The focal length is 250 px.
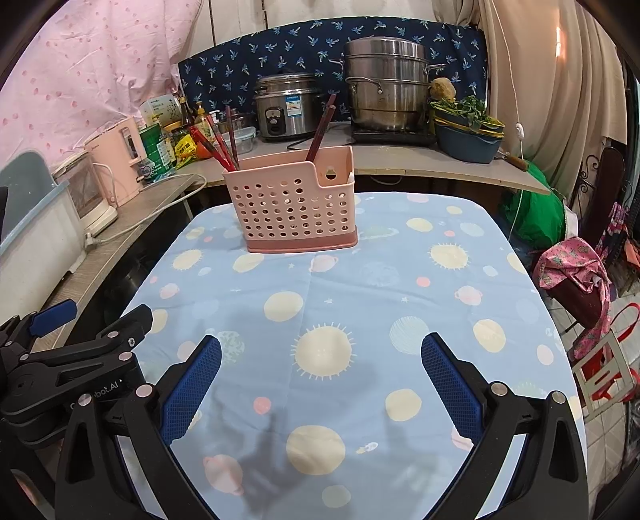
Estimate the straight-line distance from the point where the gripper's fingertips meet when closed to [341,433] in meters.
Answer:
0.131

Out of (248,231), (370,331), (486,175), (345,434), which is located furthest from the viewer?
(486,175)

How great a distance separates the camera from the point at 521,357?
0.206m

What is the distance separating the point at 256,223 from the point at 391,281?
21.6cm

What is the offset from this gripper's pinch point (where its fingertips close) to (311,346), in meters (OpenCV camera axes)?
(-0.013, 0.049, 0.135)

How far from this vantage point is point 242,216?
364mm

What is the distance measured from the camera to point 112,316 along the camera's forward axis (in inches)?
19.66

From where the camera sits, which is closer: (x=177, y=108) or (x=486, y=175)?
(x=486, y=175)

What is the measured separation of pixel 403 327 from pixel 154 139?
0.883m

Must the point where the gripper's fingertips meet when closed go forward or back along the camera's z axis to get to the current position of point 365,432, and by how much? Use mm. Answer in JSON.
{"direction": "forward", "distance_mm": 60}

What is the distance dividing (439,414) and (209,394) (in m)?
0.239

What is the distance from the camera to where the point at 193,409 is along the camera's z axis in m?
0.070

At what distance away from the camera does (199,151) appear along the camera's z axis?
771 mm

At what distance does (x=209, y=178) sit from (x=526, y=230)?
3.494 feet

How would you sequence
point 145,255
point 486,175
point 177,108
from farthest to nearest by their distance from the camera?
point 177,108 > point 145,255 > point 486,175

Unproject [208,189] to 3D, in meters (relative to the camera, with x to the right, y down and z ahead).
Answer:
(-0.381, -0.267, 0.743)

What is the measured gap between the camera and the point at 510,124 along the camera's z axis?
67.9 centimetres

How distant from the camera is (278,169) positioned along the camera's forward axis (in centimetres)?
29.8

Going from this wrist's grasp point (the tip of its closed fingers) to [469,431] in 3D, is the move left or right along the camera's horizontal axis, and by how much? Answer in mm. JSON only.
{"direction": "right", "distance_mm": 45}

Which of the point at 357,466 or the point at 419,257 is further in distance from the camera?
the point at 419,257

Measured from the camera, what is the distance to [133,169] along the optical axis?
0.544 meters

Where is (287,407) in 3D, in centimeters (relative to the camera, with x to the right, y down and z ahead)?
(-3.4, 13.6, 21.5)

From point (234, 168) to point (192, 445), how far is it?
0.369m

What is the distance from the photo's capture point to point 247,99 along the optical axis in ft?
3.101

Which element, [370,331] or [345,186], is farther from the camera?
[345,186]

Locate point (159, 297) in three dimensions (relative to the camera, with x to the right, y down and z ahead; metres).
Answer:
(-0.270, 0.047, 0.347)

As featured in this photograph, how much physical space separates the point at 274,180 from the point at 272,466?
330 mm
